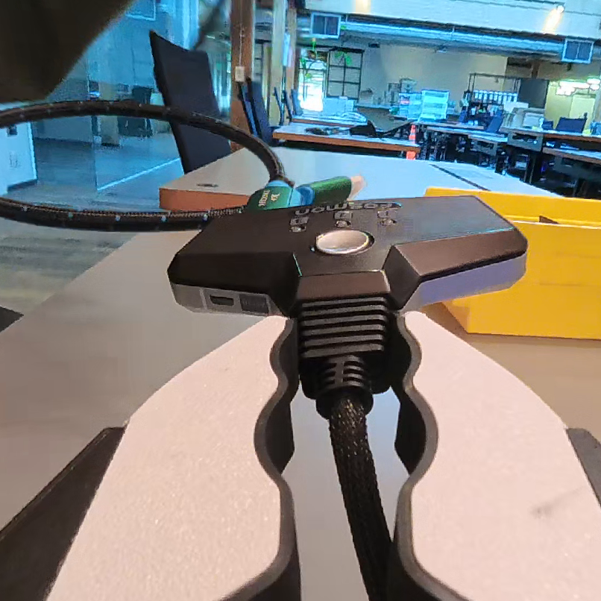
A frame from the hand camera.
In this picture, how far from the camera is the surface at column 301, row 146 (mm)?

3148 mm

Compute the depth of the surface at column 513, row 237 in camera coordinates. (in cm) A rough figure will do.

16 cm

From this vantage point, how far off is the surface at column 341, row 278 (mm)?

147 mm

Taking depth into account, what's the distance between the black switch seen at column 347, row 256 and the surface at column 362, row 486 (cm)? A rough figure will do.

7 cm

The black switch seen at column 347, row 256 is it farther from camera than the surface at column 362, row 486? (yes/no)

yes

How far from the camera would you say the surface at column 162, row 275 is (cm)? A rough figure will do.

64 cm

